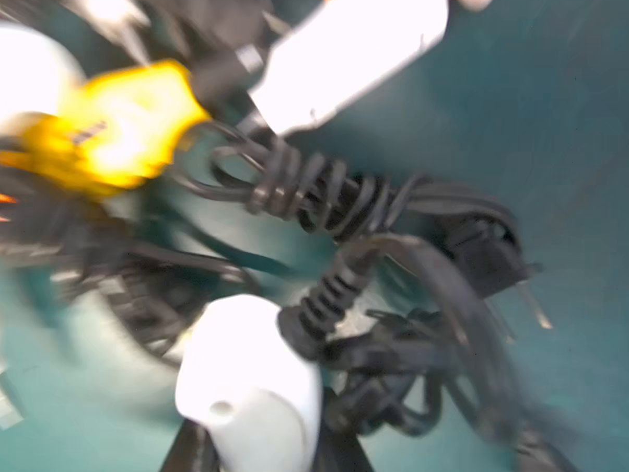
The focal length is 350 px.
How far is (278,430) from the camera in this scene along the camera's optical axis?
0.072m

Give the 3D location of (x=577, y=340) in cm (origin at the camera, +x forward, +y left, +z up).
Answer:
(17.4, -10.7, -4.0)

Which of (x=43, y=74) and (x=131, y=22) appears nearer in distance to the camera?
(x=43, y=74)

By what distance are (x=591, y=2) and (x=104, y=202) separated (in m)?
0.215

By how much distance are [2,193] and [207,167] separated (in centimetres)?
7.6

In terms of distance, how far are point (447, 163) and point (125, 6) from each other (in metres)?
0.144

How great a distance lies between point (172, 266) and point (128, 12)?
0.097 m

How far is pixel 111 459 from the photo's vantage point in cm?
16.8

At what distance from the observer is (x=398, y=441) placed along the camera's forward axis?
17.5 centimetres

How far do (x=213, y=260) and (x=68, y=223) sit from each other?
0.060 meters

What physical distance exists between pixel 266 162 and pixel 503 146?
3.90 inches

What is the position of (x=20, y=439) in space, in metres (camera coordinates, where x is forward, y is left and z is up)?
(0.163, 0.154, -0.100)

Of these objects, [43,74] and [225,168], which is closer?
[43,74]

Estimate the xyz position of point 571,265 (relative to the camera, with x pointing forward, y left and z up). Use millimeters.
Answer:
(169, -103, -11)

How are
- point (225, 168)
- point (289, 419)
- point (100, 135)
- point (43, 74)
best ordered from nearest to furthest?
1. point (289, 419)
2. point (43, 74)
3. point (100, 135)
4. point (225, 168)

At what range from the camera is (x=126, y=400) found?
0.164m

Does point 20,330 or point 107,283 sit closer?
point 107,283

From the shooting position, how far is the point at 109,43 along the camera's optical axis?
5.47 inches

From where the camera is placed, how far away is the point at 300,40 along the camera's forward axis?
13.0 centimetres

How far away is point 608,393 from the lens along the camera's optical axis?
178mm

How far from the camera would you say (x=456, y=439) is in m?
0.177

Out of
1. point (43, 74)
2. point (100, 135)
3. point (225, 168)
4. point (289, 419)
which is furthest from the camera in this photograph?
point (225, 168)

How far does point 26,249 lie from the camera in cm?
9.9
